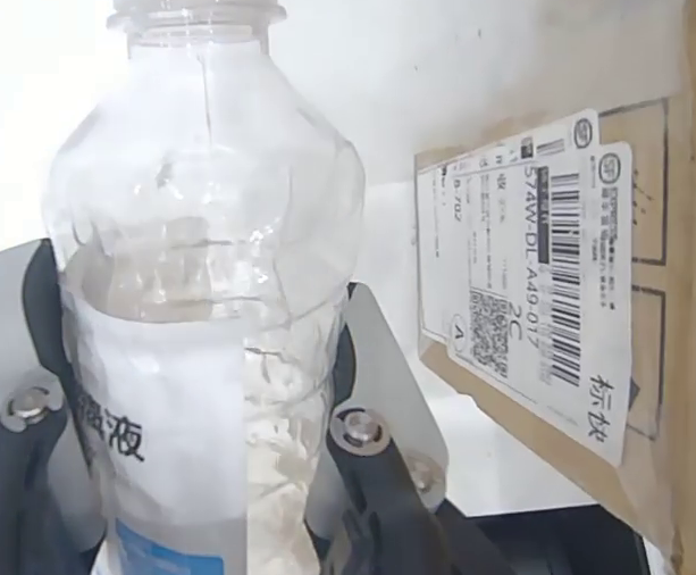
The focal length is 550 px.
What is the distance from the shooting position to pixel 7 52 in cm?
21.9

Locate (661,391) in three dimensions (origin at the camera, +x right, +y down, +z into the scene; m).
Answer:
(0.065, 0.022, 0.131)

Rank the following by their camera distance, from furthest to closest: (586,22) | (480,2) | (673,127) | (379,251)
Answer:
(379,251) → (480,2) → (586,22) → (673,127)

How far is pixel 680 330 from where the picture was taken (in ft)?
0.407

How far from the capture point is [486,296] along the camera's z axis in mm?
208

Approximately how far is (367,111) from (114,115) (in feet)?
0.611

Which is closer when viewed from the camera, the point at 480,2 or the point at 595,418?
the point at 595,418

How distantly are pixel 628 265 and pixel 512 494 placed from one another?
20.9cm

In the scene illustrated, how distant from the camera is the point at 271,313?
0.306 feet

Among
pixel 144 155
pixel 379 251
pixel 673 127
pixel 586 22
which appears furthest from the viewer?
pixel 379 251

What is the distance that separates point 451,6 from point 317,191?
0.504 ft

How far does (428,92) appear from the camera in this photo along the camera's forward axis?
0.873 feet

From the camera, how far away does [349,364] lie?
0.113 m

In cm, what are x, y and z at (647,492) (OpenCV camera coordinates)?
(6.6, 4.6, 13.7)

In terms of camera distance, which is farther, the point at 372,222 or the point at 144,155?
the point at 372,222

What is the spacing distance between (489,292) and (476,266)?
0.013m

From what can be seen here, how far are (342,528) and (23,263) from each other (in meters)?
0.081

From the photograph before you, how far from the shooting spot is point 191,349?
86 mm

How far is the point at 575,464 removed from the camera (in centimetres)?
16.4

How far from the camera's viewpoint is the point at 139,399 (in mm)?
89

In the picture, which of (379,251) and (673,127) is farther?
(379,251)

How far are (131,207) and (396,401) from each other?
0.060 metres

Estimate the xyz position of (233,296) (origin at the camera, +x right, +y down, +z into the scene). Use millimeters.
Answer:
(-18, 1, 88)
